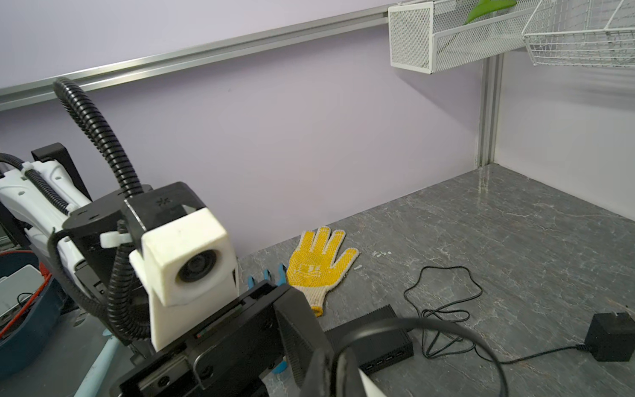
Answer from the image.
The depth at the spot at pixel x=582, y=149 is 21.7 inches.
The camera's distance to the spot at pixel x=93, y=254 comes out to 7.6 inches.
The estimated depth of the spot at pixel x=469, y=166 from the camera is 31.8 inches.
